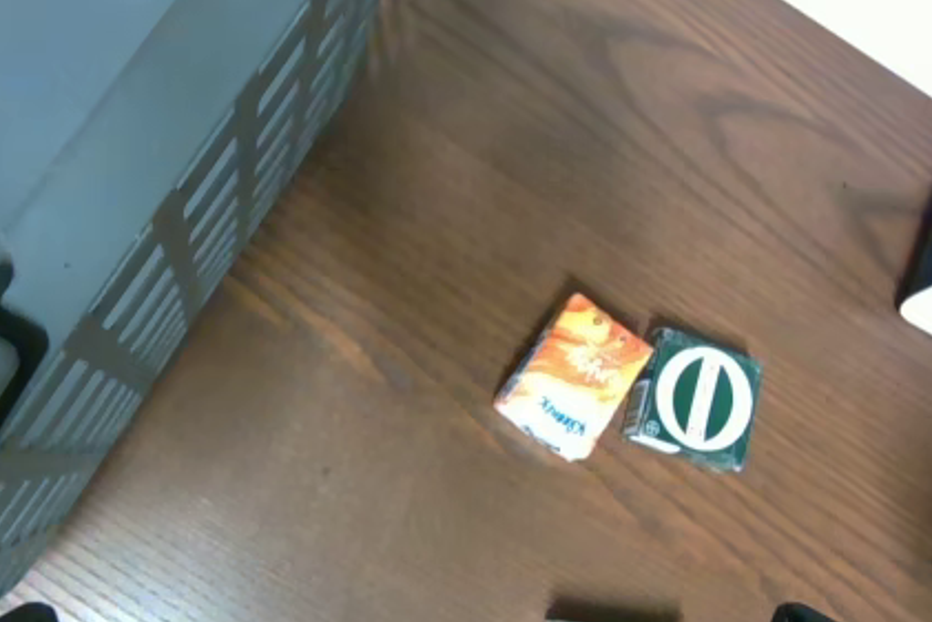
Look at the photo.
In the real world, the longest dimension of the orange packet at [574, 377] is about 7.5 cm.
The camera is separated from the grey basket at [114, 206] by 17.5 cm.
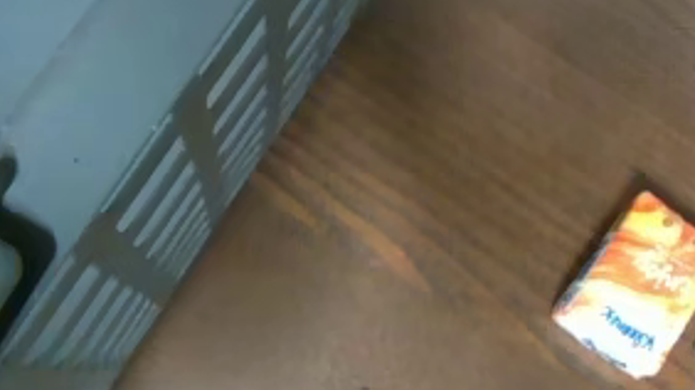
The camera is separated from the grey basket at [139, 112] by 17.5 cm.
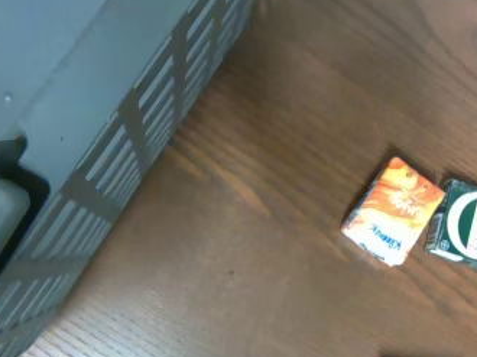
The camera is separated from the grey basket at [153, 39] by 18.2 cm.
